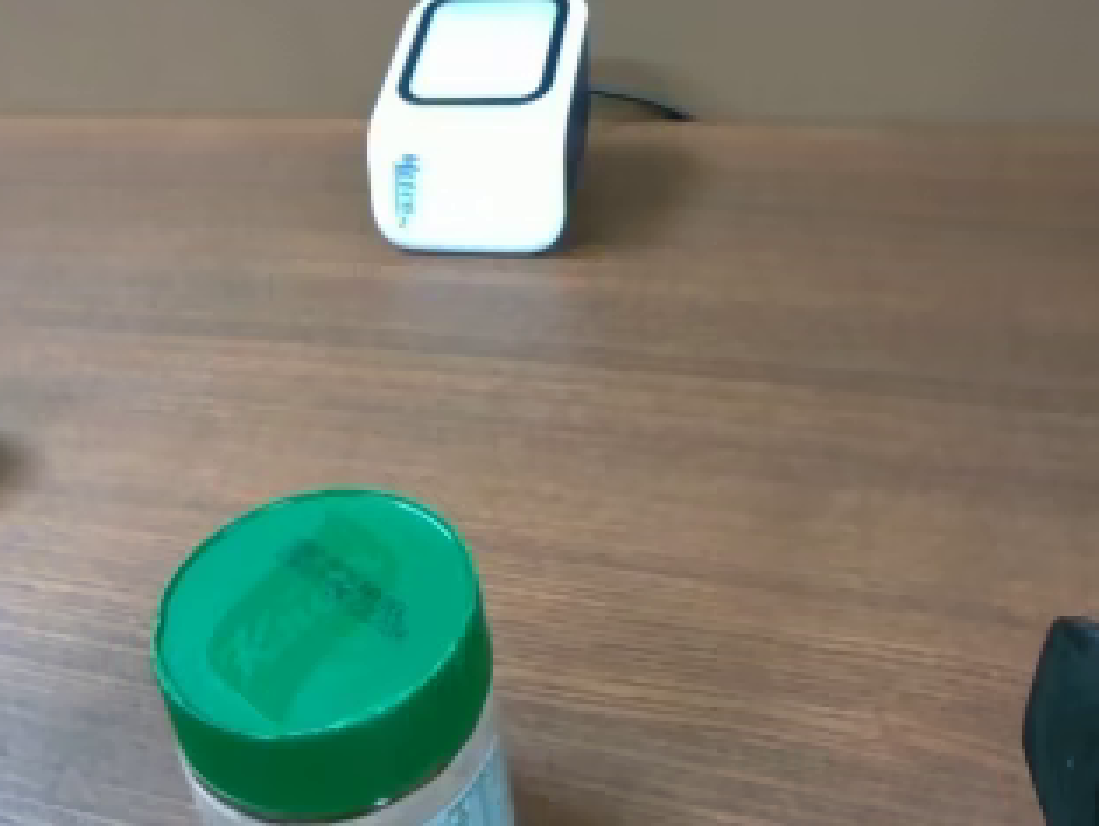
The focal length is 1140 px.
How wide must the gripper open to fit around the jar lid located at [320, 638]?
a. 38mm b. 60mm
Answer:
b
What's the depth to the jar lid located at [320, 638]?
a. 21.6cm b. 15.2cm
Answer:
a
